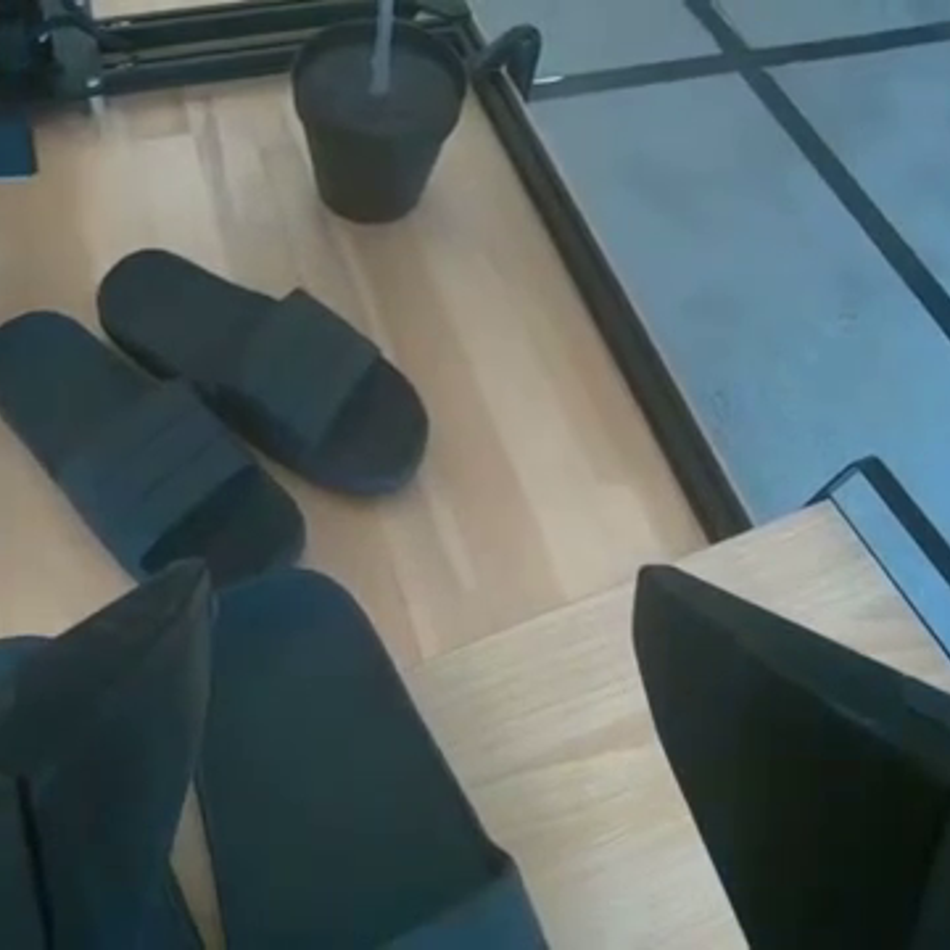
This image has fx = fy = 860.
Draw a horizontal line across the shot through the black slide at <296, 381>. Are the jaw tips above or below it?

below

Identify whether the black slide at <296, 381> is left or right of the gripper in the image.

left

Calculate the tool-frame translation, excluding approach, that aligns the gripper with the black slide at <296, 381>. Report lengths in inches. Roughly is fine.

left by 2 / down by 3

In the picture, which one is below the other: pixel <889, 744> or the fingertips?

pixel <889, 744>

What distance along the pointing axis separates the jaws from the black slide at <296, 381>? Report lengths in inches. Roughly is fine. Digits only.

16

